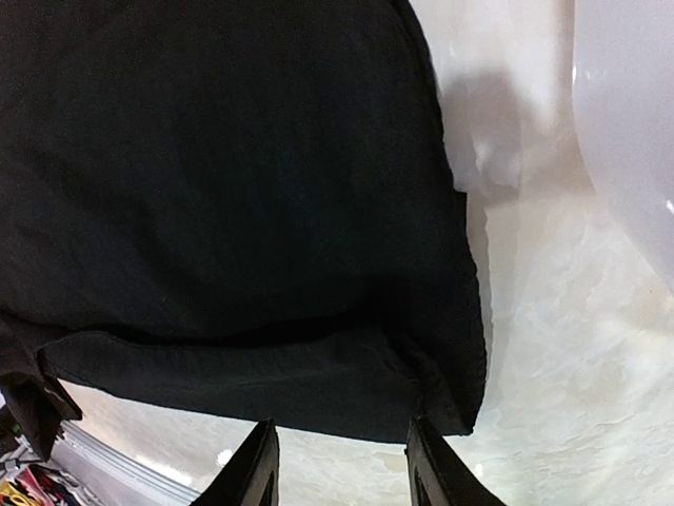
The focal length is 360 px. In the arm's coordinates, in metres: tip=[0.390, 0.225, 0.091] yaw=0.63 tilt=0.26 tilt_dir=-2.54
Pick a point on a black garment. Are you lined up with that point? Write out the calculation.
Black garment: at (233, 224)
Where the gripper would land: (383, 300)
Gap right in the picture ≈ -0.071 m
Gap up in the picture ≈ 0.032 m
Picture right, in the arm's axes = (cos(yaw), sin(yaw)) = (cos(0.63), sin(0.63)) = (0.808, 0.589)
Picture up, in the arm's axes = (-sin(yaw), cos(yaw)) = (-0.589, 0.808)
Move = gap right · picture right + gap up · picture up = -0.071 · (0.808, 0.589) + 0.032 · (-0.589, 0.808) = (-0.076, -0.016) m
Goal = tip + move = (0.390, 0.225) + (-0.076, -0.016) = (0.314, 0.209) m
Distance to move = √((-0.076)² + (-0.016)²) = 0.078 m
Lined up (within 0.02 m)? 0.078 ≥ 0.02, so no
